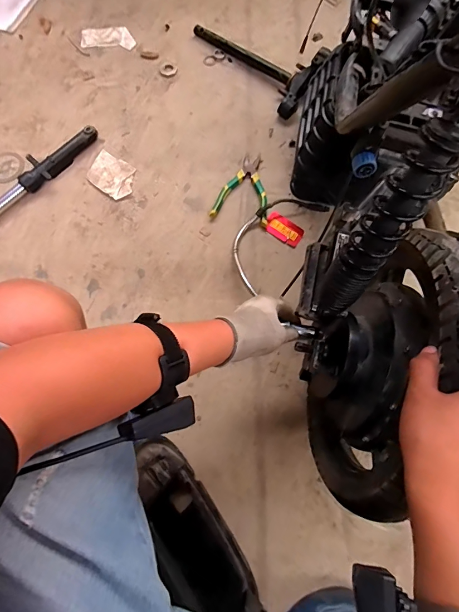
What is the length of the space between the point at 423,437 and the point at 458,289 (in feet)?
0.506

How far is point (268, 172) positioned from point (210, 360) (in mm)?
643

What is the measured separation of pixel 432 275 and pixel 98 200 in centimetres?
75.0

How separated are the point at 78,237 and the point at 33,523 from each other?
667 millimetres

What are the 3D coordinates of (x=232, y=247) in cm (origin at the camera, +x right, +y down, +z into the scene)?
(0.6, -13.3, 81.1)

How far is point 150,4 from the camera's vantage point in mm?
1084

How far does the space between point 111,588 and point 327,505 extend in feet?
1.514

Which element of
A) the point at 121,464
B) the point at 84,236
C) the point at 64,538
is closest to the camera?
the point at 64,538

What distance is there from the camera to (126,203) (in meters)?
0.856

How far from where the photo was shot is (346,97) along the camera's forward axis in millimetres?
576

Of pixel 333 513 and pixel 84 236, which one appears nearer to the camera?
pixel 333 513

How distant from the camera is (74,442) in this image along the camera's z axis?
1.057 feet

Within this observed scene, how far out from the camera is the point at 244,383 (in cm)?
72.8

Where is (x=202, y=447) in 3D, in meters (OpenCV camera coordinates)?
(-0.052, 0.272, 0.688)

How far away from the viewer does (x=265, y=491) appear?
0.670 m

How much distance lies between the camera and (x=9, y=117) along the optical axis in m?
0.950

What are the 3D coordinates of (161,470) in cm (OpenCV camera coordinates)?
(-11.1, 26.9, 58.7)

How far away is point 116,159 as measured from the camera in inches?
35.05

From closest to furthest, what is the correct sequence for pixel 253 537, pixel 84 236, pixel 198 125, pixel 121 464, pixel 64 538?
pixel 64 538 < pixel 121 464 < pixel 253 537 < pixel 84 236 < pixel 198 125

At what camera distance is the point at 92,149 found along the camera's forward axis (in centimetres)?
89.6

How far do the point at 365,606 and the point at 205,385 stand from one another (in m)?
0.480

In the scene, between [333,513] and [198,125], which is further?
[198,125]

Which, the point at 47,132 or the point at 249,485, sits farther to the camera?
the point at 47,132
